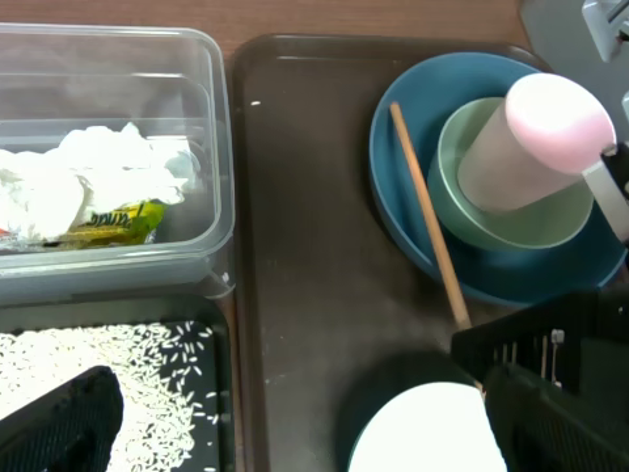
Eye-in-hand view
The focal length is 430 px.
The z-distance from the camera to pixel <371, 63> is 15.0 in.
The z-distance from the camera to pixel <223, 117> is 8.7 in.
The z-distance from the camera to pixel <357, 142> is 13.8 in.
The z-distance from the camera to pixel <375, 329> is 11.8 in.
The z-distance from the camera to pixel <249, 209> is 12.3 in.
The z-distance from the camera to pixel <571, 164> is 10.1 in.
